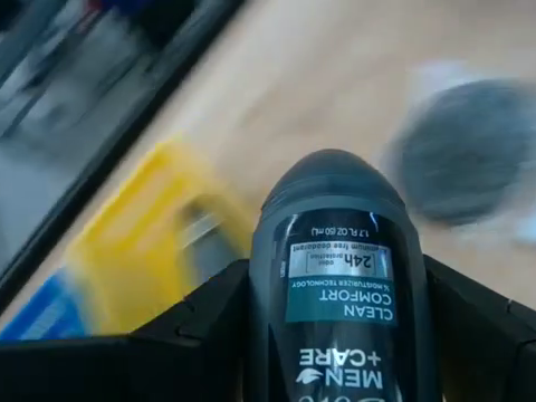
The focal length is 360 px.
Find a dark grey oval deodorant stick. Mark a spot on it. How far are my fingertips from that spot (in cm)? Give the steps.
Where the fingertips would meet: at (334, 268), depth ≈ 11.0 cm
Dark grey oval deodorant stick: at (341, 347), depth ≈ 6.8 cm
Ahead = object depth − fingertip depth = 6.8 − 11.0 = -4.2 cm
Right of the fingertips ≈ -0.3 cm
Down from the fingertips ≈ 0.8 cm
Straight-line distance = √(ahead² + right² + down²) = √((-4.2)² + (-0.3)² + 0.8²) = 4.3 cm
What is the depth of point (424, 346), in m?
0.076
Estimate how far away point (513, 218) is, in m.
0.197
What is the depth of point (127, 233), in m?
0.285
